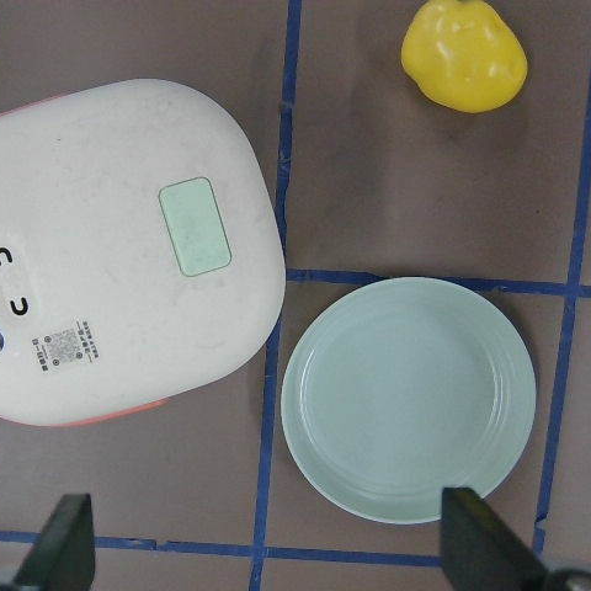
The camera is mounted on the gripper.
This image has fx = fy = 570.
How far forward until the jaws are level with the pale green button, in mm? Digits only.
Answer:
123
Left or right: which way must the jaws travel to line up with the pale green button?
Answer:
left
